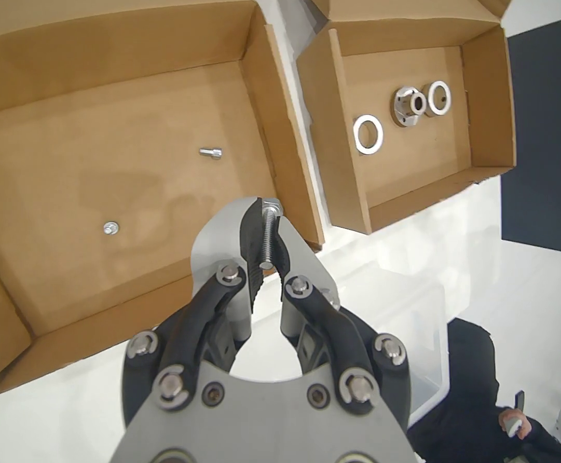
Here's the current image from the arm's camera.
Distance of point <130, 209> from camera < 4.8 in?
No.
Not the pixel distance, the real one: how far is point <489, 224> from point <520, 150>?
24.2 in.
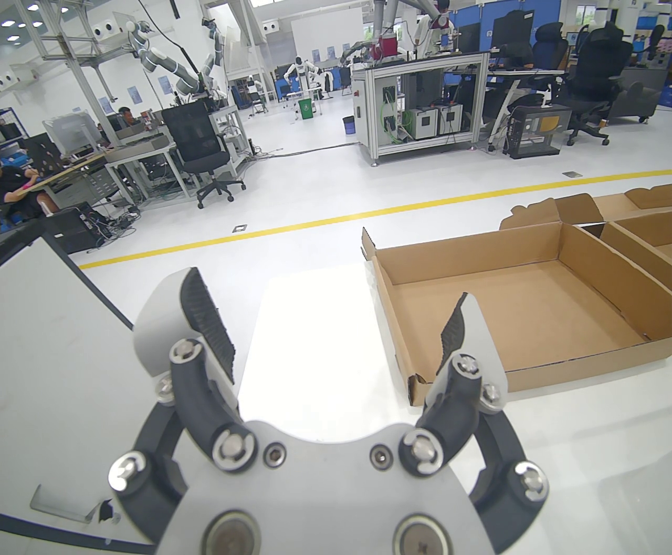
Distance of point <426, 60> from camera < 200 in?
Yes.
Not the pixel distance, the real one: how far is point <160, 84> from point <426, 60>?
140.4 in.
